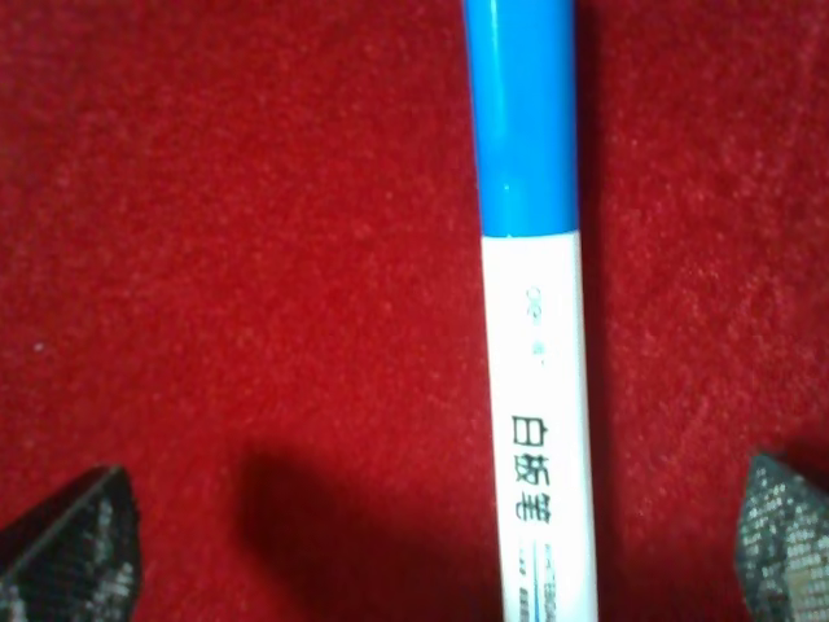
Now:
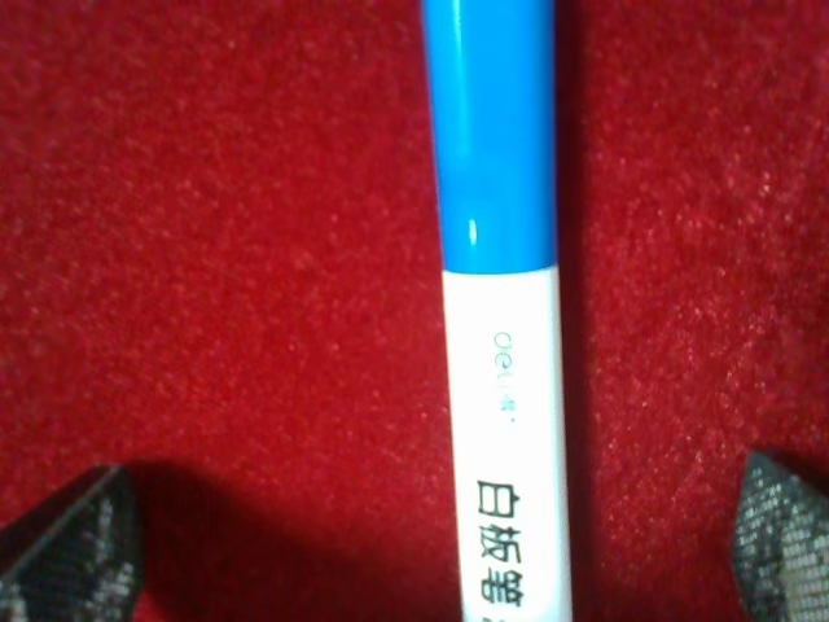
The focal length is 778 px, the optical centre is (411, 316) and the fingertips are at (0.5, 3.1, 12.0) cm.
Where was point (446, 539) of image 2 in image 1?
[484, 472]
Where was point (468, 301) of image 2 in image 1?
[504, 261]
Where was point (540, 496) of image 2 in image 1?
[566, 428]
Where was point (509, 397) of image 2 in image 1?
[539, 342]
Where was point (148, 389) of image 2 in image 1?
[231, 344]
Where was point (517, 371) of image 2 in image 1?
[546, 319]
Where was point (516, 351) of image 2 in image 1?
[544, 303]
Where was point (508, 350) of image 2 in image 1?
[538, 302]
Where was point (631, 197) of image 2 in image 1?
[642, 174]
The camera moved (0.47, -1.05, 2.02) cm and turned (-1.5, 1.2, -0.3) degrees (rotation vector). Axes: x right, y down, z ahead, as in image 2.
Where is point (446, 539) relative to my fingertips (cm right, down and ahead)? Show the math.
Same point in image 1: (484, 472)
Lens distortion: small
Without the rotation = (484, 472) rotated by (1.5, -1.2, 0.3) degrees = (467, 451)
Shift in y = 451 − 539 = -88 px
Pixels from centre = 451 − 316 = 135 px
Depth = (focal length × move down − pixels from centre × move ahead) ÷ shift = (778 × (-1.05) − 135 × 2.02) ÷ (-88) = (-816.9 − 272.7) ÷ (-88) = -1089.6 ÷ (-88) = 12.4 cm
Right of the camera = (x − centre x) × depth ÷ focal length = (446 − 411) × 12.4 ÷ 778 = 0.6 cm
Down from the camera = (y − centre y) × depth ÷ focal length = (539 − 316) × 12.4 ÷ 778 = 3.6 cm
From the fingertips = (right, down, depth) − fingertips = (0.6, 3.6, 12.4) − (0.5, 3.1, 12.0) = (0.1, 0.5, 0.4) cm
Is that point where the fingertips would close? yes
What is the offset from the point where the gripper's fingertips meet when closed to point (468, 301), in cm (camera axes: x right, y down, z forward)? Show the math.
Same point in image 1: (504, 261)
Lens distortion: small
Without the rotation = (504, 261) rotated by (1.5, -1.2, 0.3) degrees = (488, 241)
Shift in y = 241 − 301 = -60 px
Pixels from centre = 241 − 316 = -75 px
Depth = (focal length × move down − pixels from centre × move ahead) ÷ shift = (778 × (-1.05) − (-75) × 2.02) ÷ (-60) = (-816.9 − (-151.5)) ÷ (-60) = -665.4 ÷ (-60) = 11.1 cm
Right of the camera = (x − centre x) × depth ÷ focal length = (468 − 411) × 11.1 ÷ 778 = 0.8 cm
Down from the camera = (y − centre y) × depth ÷ focal length = (301 − 316) × 11.1 ÷ 778 = -0.2 cm
From the fingertips = (right, down, depth) − fingertips = (0.8, -0.2, 11.1) − (0.5, 3.1, 12.0) = (0.3, -3.3, -0.9) cm
Is that point where the fingertips would close? no
